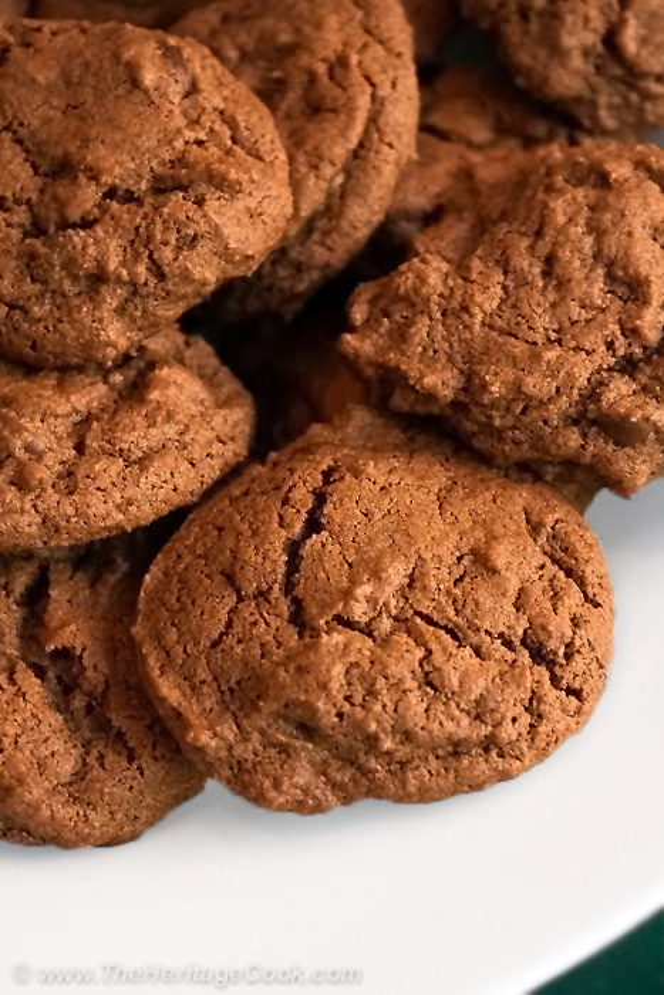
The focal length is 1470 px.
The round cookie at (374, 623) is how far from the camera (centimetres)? 19.4 centimetres.
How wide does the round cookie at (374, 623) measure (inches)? 2.5 inches.
